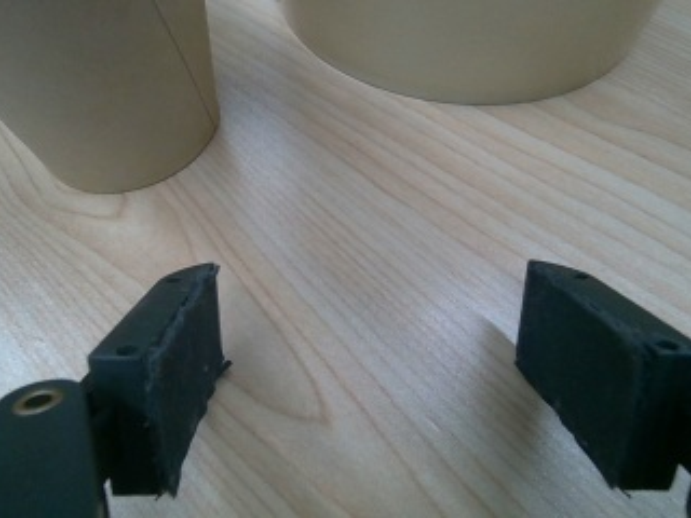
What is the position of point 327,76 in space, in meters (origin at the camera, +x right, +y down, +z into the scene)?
(-0.006, -0.060, 0.153)

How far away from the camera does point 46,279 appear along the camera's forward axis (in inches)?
4.44

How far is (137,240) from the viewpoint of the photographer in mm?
119

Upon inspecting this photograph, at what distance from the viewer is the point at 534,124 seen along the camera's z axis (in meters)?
0.143

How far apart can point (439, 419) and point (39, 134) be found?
4.39 inches

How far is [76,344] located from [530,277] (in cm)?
9.8

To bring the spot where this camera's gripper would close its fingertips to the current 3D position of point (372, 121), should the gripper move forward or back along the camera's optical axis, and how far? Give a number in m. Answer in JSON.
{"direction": "forward", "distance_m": 0.030}

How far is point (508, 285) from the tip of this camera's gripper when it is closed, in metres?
0.035

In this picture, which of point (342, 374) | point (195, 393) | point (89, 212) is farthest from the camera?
point (89, 212)

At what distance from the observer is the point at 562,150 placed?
0.138 meters

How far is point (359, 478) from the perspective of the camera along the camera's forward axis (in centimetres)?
9.3

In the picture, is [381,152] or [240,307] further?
[381,152]

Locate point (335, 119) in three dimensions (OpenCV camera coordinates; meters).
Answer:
(-0.003, -0.042, 0.143)

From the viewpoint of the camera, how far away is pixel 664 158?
0.137 meters

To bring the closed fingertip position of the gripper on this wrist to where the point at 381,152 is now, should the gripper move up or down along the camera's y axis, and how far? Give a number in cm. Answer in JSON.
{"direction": "up", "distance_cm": 3.7}

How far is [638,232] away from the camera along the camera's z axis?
0.408ft

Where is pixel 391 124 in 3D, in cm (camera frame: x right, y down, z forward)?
(1.4, -4.1, 14.2)

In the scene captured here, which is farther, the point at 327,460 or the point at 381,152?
the point at 381,152

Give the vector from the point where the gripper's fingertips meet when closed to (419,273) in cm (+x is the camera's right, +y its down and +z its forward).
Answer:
(1.3, -0.3, 0.4)

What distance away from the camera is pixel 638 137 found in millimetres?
141

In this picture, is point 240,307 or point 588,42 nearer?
point 240,307

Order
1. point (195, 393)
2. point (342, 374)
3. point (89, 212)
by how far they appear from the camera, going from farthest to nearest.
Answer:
point (89, 212) → point (342, 374) → point (195, 393)

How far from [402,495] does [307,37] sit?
13.9cm

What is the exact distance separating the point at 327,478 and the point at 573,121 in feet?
0.404

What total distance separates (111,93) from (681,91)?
16.7 centimetres

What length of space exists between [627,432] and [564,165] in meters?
0.093

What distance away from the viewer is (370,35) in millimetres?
137
